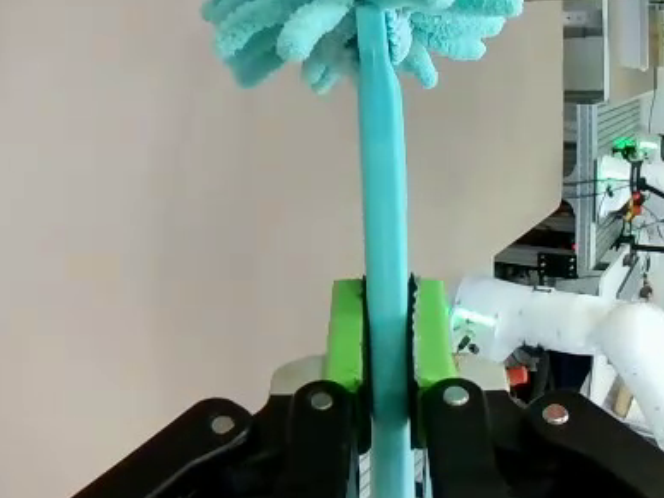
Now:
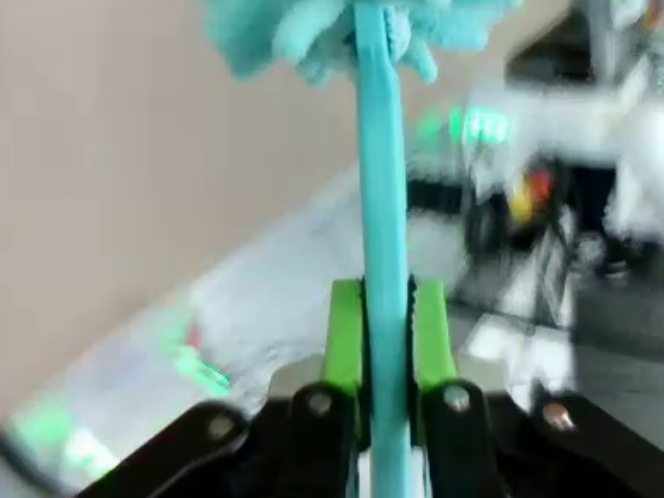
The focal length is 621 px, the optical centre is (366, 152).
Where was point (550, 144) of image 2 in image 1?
[533, 339]
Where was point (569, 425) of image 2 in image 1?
on the gripper
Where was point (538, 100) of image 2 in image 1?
[524, 294]
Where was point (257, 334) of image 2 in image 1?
out of view
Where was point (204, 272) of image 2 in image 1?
hidden
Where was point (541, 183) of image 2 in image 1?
[518, 373]
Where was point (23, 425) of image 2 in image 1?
out of view
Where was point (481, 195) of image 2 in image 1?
hidden
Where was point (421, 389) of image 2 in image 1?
on the gripper
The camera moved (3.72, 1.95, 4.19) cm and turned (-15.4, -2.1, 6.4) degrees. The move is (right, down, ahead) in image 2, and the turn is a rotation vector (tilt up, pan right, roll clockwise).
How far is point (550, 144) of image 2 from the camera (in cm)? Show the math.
In image 1: (533, 339)
Lens distortion: too large to triangulate
Depth by eye ~ 106.6 cm
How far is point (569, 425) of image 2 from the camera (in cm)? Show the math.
In image 1: it moves with the camera, so can't triangulate
Depth by eye ~ 9.7 cm
